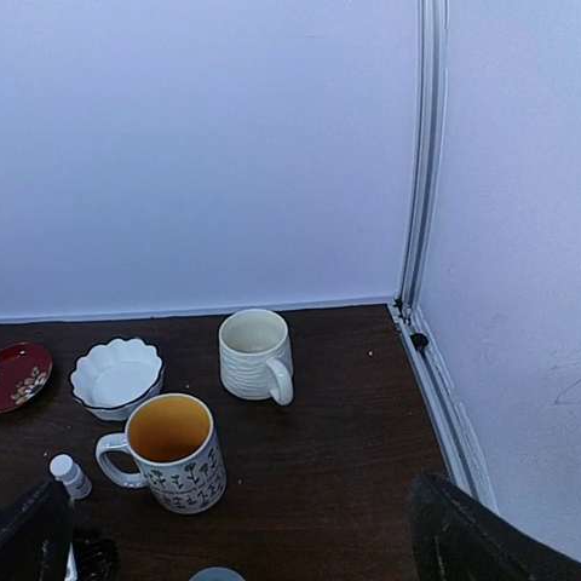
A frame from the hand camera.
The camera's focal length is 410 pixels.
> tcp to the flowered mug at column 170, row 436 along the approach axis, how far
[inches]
Around 10.1 inches
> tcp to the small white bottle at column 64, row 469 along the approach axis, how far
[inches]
Around 8.9 inches
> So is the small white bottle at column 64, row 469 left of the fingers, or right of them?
Left
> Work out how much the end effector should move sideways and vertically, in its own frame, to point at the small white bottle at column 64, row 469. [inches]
7.6 inches to the left, 10.4 inches down
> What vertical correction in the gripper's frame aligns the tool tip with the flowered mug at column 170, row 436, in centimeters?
22.8 centimeters down
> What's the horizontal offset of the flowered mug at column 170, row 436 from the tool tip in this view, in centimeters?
7.0 centimeters to the left
